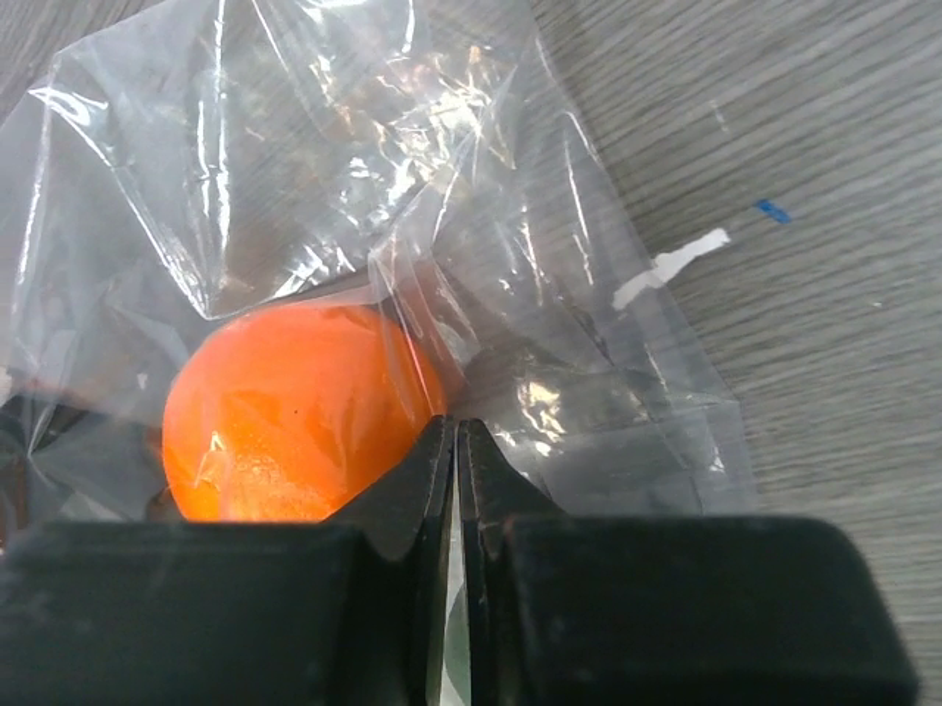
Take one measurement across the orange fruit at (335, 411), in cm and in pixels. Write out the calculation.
Physical size: about 6.9 cm
Edges: (165, 411), (442, 411)
Size in the image = 442 - 165 = 277 px
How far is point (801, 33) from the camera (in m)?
0.110
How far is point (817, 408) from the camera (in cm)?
13.4
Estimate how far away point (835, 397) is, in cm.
13.2
